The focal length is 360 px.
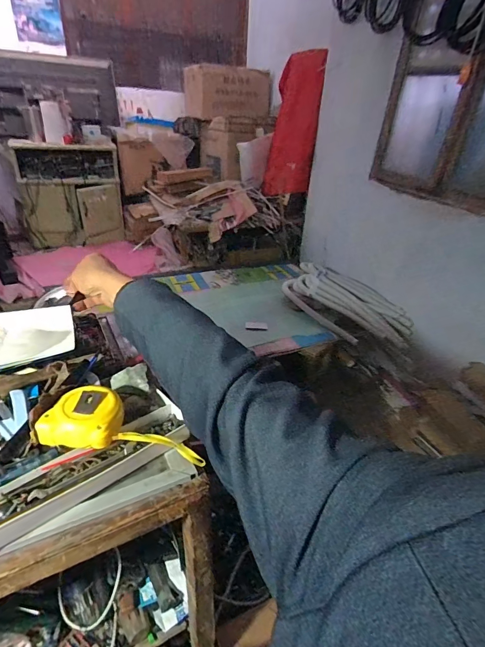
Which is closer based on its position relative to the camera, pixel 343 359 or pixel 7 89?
pixel 343 359

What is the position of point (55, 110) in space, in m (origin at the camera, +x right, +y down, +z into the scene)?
(-1.112, -1.267, 2.165)

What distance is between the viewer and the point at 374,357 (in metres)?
1.740

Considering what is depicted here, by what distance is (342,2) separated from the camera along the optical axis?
5.314 ft

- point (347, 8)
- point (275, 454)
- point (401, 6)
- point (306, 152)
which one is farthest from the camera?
point (306, 152)

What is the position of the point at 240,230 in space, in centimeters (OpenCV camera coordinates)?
(-1.2, -54.9, 215.8)

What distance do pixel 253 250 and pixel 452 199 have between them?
1.065 m

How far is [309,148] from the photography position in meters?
2.028

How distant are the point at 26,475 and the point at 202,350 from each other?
8.78 inches

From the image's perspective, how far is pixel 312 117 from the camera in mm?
1962

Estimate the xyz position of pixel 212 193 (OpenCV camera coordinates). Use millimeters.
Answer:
(-179, -777, 2172)

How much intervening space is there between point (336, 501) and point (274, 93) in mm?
2789

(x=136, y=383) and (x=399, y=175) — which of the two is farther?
(x=399, y=175)

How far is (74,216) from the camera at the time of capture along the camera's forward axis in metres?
2.342

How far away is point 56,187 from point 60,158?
0.577ft

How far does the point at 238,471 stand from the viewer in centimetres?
30.1

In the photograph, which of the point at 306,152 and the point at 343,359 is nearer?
the point at 343,359

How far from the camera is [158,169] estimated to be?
8.241 ft

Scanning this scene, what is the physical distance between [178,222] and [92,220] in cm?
68.8

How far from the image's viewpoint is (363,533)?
207 millimetres

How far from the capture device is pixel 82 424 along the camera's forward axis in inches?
15.33

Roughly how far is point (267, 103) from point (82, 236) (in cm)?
154.8

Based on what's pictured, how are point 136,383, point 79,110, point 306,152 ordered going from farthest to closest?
point 79,110 > point 306,152 > point 136,383
